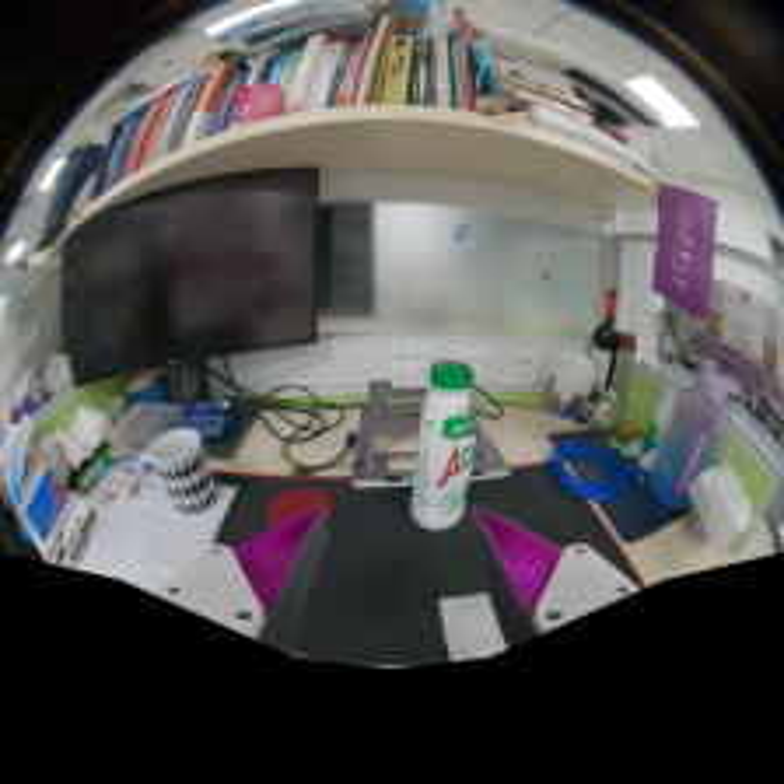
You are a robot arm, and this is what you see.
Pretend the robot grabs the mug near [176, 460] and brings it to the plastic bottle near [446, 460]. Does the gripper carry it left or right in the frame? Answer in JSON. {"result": "right"}
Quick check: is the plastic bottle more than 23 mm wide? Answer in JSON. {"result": true}
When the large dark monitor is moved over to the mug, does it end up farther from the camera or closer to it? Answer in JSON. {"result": "closer"}
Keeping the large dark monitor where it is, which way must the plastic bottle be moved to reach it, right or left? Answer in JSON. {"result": "left"}
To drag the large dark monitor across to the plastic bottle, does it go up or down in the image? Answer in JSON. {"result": "down"}
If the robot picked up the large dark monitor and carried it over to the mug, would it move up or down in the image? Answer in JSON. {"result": "down"}
